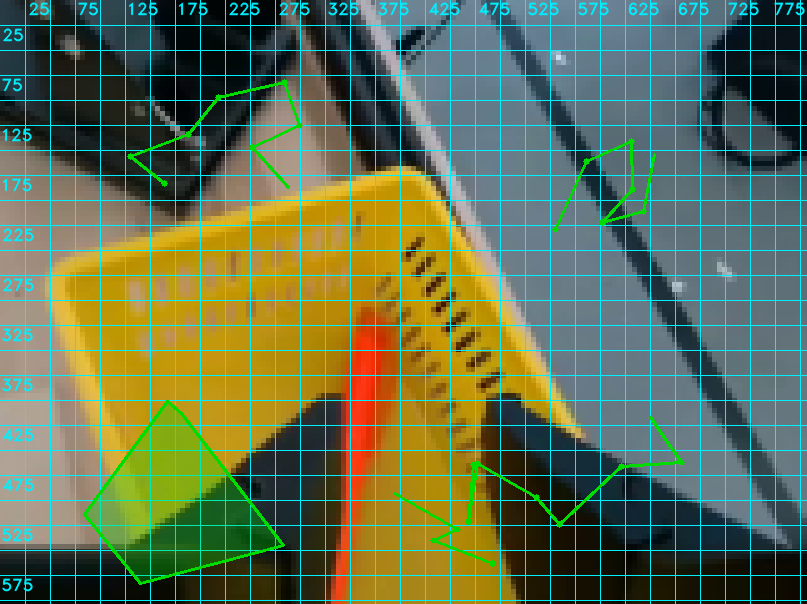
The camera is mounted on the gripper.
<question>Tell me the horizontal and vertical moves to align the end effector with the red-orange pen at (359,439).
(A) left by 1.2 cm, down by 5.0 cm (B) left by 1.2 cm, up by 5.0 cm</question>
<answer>(A) left by 1.2 cm, down by 5.0 cm</answer>
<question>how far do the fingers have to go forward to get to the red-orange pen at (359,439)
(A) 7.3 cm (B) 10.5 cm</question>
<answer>(A) 7.3 cm</answer>
